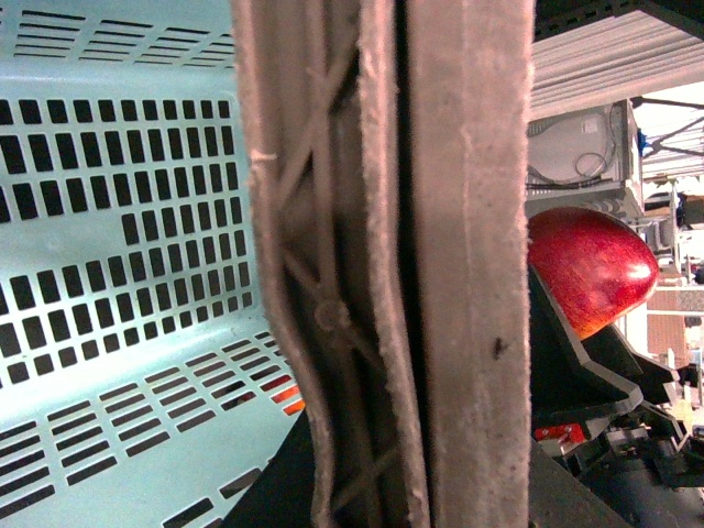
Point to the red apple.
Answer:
(583, 265)

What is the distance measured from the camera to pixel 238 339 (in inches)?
6.18

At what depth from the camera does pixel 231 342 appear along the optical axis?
156 millimetres
